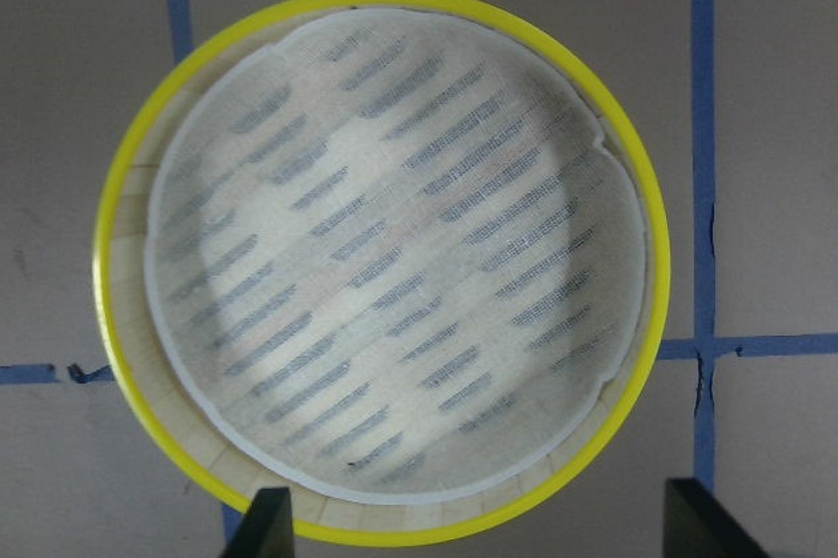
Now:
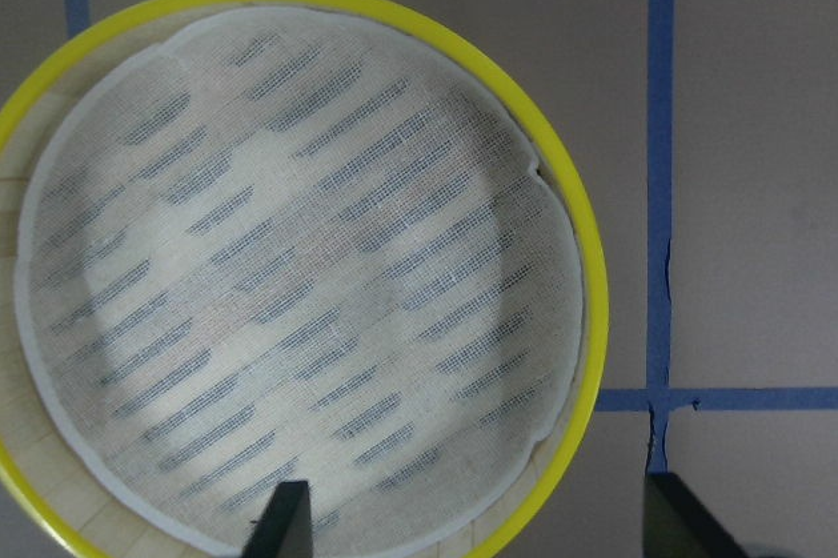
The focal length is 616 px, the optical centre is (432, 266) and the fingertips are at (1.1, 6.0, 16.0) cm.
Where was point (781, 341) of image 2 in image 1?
[815, 292]
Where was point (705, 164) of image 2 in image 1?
[744, 135]
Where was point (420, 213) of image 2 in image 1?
[496, 185]
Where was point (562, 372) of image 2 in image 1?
[626, 321]
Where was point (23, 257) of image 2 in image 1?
[151, 235]
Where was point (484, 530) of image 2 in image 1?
[561, 459]
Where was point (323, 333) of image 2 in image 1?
[411, 294]
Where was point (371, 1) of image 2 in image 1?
[458, 1]
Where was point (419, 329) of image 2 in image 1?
[495, 288]
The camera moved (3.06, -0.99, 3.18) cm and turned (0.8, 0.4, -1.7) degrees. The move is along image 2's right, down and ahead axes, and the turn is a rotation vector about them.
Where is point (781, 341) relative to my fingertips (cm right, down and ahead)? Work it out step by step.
Match in image 1: (815, 292)
Lens distortion: small
With the camera's turn undone = (815, 292) rotated by (-0.8, -0.4, 1.7) degrees = (808, 312)
Disparity in y = 312 - 341 = -29 px
Pixels from centre = 312 - 266 = 46 px
Depth = (focal length · move down - pixels from centre · move ahead) / disparity = (616 · (-0.99) - 46 · 3.18) / (-29) = (-609.84 - 146.28) / (-29) = -756.12 / (-29) = 26.1 cm
Right of the camera = (x - centre x) · depth / focal length = (781 - 432) · 26.1 / 616 = 14.8 cm
Down from the camera = (y - centre y) · depth / focal length = (341 - 266) · 26.1 / 616 = 3.2 cm
Offset = (right, down, depth) - fingertips = (14.8, 3.2, 26.1) - (1.1, 6.0, 16.0) = (13.7, -2.8, 10.1) cm
If I closed now, would that point be between the fingertips? no
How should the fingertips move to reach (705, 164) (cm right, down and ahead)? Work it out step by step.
Match in image 1: (744, 135)
Lens distortion: small
With the camera's turn undone = (744, 135) rotated by (-0.8, -0.4, 1.7) degrees = (741, 154)
Disparity in x = 741 - 705 = 36 px
Pixels from centre = 741 - 432 = 309 px
Depth = (focal length · move right - pixels from centre · move ahead) / disparity = (616 · 3.06 - 309 · 3.18) / 36 = (1884.96 - 982.62) / 36 = 902.34 / 36 = 25.1 cm
Right of the camera = (x - centre x) · depth / focal length = (705 - 432) · 25.1 / 616 = 11.1 cm
Down from the camera = (y - centre y) · depth / focal length = (164 - 266) · 25.1 / 616 = -4.2 cm
Offset = (right, down, depth) - fingertips = (11.1, -4.2, 25.1) - (1.1, 6.0, 16.0) = (10.0, -10.2, 9.1) cm
If I closed now, would that point be between the fingertips? no
